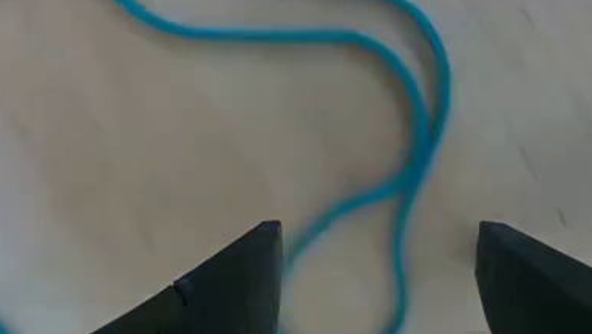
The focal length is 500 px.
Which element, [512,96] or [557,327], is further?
[512,96]

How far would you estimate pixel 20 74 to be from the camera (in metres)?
0.124

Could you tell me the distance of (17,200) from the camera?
0.131m

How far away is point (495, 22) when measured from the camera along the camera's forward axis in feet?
0.316

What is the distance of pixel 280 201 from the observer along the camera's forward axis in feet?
0.376

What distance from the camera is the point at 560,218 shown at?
0.330 ft

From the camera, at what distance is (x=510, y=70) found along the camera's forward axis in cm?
9.7

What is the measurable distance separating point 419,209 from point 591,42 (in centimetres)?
4.8

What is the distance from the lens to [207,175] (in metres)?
0.118

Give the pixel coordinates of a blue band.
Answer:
(424,141)

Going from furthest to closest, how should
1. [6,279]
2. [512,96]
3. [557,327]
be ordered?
[6,279], [512,96], [557,327]

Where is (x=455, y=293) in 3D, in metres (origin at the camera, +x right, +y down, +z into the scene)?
(0.035, 0.028, 0.109)

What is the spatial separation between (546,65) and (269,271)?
0.067 metres

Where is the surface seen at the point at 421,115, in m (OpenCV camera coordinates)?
(0.026, -0.011, 0.103)

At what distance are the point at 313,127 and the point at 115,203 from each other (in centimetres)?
5.2

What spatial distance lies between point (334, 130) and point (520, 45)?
4.2 centimetres

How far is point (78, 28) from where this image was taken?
11.8 cm

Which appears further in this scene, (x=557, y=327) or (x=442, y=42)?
(x=442, y=42)
